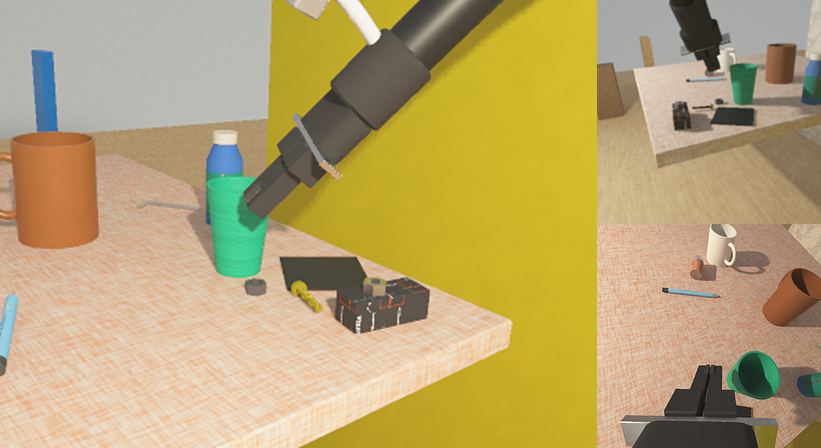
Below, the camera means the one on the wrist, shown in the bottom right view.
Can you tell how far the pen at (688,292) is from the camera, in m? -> Approximately 0.325 m.
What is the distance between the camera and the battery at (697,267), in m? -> Approximately 0.334 m.
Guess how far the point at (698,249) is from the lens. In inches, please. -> Approximately 16.5 in.
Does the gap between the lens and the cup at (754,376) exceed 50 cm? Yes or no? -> No.
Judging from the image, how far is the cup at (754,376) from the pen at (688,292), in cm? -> Approximately 25.1 cm.
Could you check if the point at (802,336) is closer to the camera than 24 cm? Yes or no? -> No.
